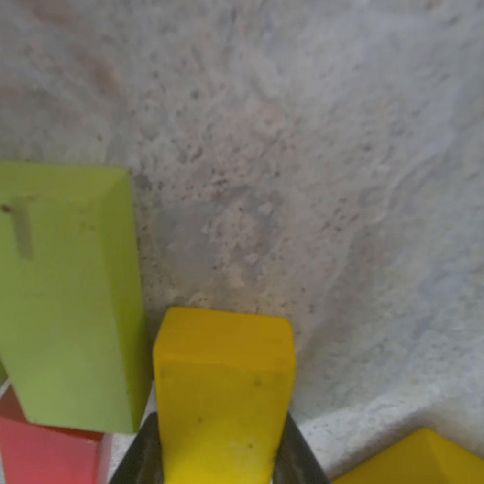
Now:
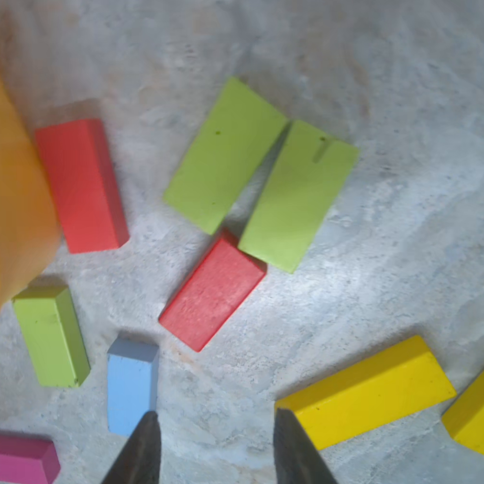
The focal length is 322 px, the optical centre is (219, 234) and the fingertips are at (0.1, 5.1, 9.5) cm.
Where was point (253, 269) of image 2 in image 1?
[80, 442]
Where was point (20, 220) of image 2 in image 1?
out of view
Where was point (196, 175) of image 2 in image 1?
out of view
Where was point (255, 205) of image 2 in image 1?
[1, 359]
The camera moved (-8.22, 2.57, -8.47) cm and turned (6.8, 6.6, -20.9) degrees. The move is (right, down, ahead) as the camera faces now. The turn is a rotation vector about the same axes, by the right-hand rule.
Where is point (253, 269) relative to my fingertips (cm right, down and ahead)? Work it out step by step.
Match in image 1: (80, 442)
Lens distortion: small
With the camera's turn undone = (80, 442) rotated by (-6.8, -6.6, 20.9) degrees = (-65, 435)
Shift in x = -65 - 253 = -318 px
Pixels from centre = -65 - 219 = -284 px
Depth = (focal length · move right - pixels from centre · move ahead) / shift = (322 · (-8.22) - (-284) · (-8.47)) / (-318) = (-2646.84 - 2405.48) / (-318) = -5052.32 / (-318) = 15.9 cm
Right of the camera = (x - centre x) · depth / focal length = (253 - 219) · 15.9 / 322 = 1.7 cm
Down from the camera = (y - centre y) · depth / focal length = (269 - 234) · 15.9 / 322 = 1.7 cm
From the fingertips = (right, down, depth) - fingertips = (1.7, 1.7, 15.9) - (0.1, 5.1, 9.5) = (1.6, -3.4, 6.4) cm
Between the fingers? no
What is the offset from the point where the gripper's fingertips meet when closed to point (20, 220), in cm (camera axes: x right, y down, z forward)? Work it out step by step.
Match in image 1: out of view, so can't triangulate
Estimated depth ≈ 13.6 cm
Right of the camera = (x - centre x) · depth / focal length = (20 - 219) · 13.6 / 322 = -8.4 cm
Down from the camera = (y - centre y) · depth / focal length = (220 - 234) · 13.6 / 322 = -0.6 cm
From the fingertips = (right, down, depth) - fingertips = (-8.4, -0.6, 13.6) - (0.1, 5.1, 9.5) = (-8.5, -5.7, 4.1) cm
Between the fingers? no
